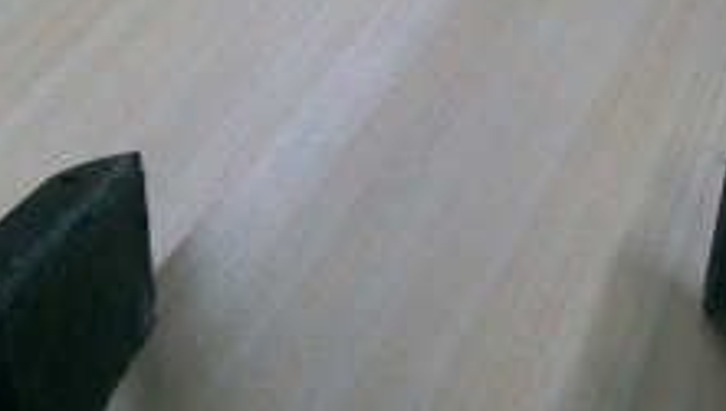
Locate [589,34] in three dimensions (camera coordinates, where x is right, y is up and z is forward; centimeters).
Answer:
(4.0, 3.0, 12.3)

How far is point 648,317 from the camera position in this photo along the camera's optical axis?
0.340ft

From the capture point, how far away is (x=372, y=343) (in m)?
0.10

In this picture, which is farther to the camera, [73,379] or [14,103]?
[14,103]

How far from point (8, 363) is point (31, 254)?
1.0 centimetres

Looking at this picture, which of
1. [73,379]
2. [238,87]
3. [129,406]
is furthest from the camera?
[238,87]

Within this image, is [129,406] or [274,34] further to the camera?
[274,34]

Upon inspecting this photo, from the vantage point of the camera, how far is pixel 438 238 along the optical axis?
0.11m

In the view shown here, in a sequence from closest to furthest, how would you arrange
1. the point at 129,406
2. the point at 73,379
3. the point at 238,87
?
the point at 73,379
the point at 129,406
the point at 238,87

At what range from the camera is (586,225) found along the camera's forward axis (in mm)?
109

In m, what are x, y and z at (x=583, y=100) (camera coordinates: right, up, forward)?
(0.037, 0.018, 0.118)

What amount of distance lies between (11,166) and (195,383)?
4.7cm

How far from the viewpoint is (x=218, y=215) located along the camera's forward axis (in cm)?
11.0

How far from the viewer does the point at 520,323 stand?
0.10 m

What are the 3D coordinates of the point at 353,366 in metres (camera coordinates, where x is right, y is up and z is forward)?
(-0.001, -0.022, 0.101)

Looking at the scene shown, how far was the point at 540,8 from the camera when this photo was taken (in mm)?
126

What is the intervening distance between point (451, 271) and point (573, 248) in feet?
0.06

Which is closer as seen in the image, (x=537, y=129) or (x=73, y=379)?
(x=73, y=379)

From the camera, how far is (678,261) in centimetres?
10.7

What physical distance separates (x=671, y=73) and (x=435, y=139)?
43 millimetres

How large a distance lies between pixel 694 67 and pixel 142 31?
0.10 m

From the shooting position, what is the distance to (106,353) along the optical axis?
0.08 metres

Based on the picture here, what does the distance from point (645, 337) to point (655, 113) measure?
1.49 inches
